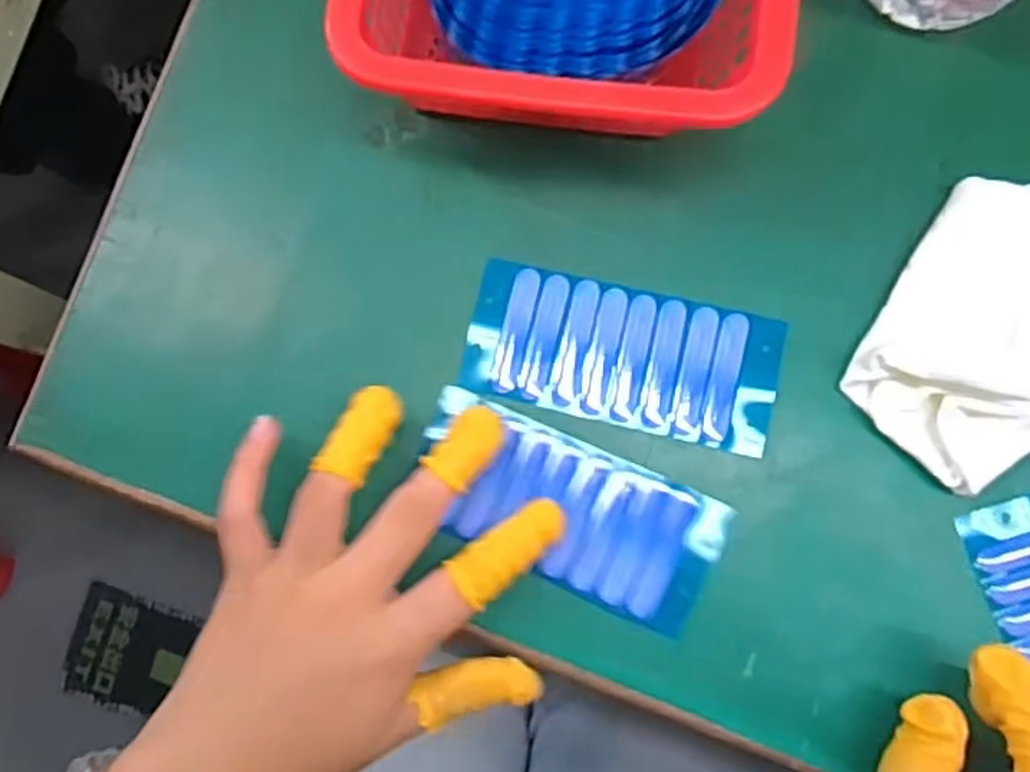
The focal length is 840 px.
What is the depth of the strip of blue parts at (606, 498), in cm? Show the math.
Endpoints: (425, 430), (717, 561)
True span ≈ 12.5 cm
Span in pixels = sqrt((717 - 425)^2 + (561 - 430)^2) = 320 px
Distance = focal length * true span / span in pixels = 840 * 12.5 / 320 = 32.8 cm
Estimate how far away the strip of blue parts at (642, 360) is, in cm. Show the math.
Endpoints: (468, 320), (776, 392)
True span ≈ 12.5 cm
Span in pixels = sqrt((776 - 468)^2 + (392 - 320)^2) = 316 px
Distance = focal length * true span / span in pixels = 840 * 12.5 / 316 = 33.2 cm
